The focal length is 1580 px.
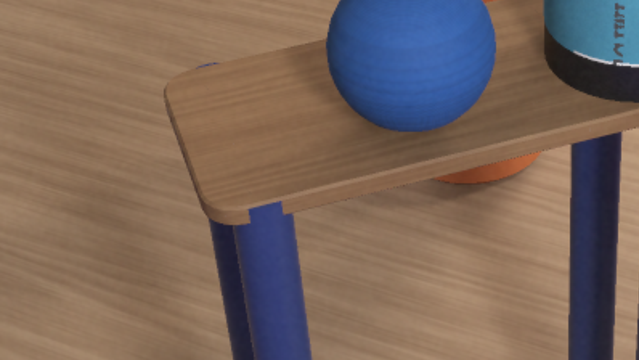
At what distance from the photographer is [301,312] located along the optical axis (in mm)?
552

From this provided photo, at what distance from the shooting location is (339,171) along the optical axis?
526 millimetres

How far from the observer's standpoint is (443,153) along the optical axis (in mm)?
529

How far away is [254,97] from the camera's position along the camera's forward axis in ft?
1.852

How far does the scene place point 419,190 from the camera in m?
0.967

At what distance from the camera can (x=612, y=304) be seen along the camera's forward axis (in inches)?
27.30
